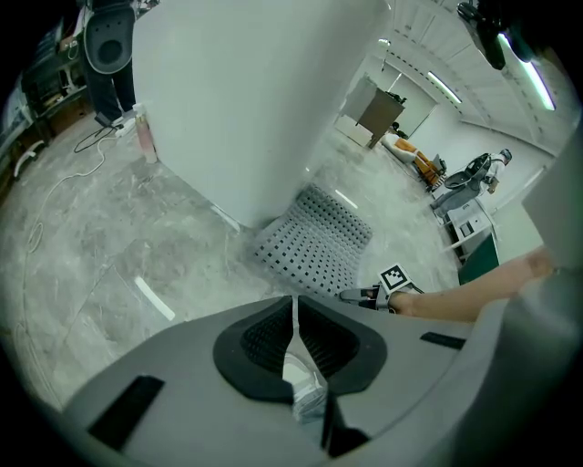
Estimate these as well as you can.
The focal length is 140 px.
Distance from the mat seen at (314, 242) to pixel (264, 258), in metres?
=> 0.192
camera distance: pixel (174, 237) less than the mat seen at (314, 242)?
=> yes
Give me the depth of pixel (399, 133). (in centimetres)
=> 392.9
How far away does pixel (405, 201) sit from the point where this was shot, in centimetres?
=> 120.9
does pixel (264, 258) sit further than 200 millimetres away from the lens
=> yes
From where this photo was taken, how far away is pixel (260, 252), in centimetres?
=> 41.1
